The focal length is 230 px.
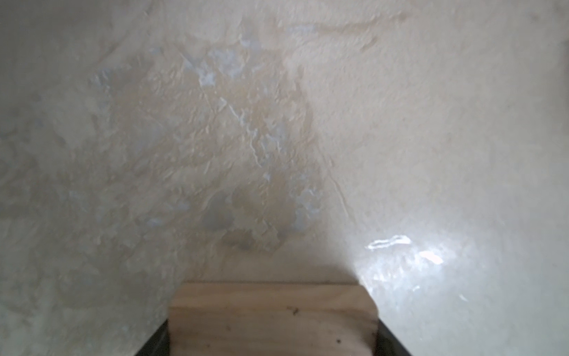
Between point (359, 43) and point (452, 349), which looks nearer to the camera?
point (359, 43)

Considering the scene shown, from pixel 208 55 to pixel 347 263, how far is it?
9.4 cm

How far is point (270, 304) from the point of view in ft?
0.277

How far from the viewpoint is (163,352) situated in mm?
75

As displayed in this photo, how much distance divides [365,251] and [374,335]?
1.08 inches

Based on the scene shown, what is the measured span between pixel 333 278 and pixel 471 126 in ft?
0.258

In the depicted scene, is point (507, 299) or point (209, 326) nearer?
point (209, 326)

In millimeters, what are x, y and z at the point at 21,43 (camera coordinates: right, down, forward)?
(-95, -45, 78)

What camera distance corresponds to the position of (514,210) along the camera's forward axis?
10.1 cm

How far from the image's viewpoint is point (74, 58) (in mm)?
80

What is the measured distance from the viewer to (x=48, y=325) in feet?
0.306

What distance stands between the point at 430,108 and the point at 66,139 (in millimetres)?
139

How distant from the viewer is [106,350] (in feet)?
0.317

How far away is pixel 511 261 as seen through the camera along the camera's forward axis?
104 mm

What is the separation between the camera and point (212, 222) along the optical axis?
0.303 ft

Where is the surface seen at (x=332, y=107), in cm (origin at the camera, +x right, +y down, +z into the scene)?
(1.8, -2.5, 9.0)

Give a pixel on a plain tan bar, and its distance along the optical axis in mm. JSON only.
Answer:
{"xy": [272, 325], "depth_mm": 82}
